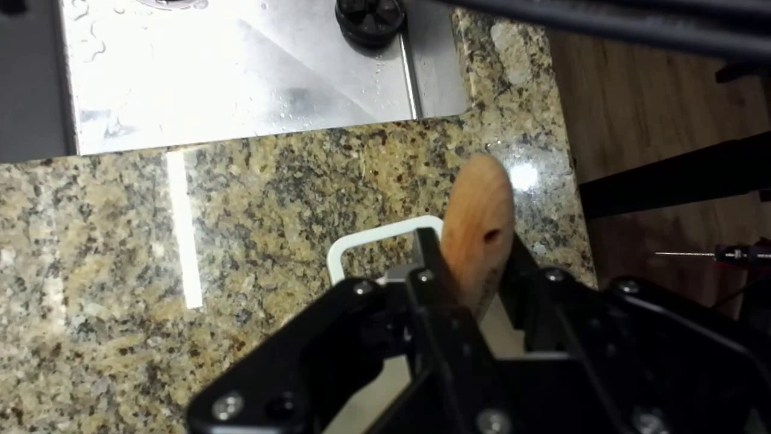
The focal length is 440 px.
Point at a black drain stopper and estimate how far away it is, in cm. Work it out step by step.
Pixel: (370, 18)
Opposite edges: (339, 24), (403, 24)
Span in pixels = 403 - 339 = 64 px
True span ~ 7.9 cm
Distance = focal length * true span / span in pixels = 440 * 7.9 / 64 = 54.3 cm
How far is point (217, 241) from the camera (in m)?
0.35
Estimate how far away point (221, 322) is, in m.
0.34
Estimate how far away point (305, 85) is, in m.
0.54
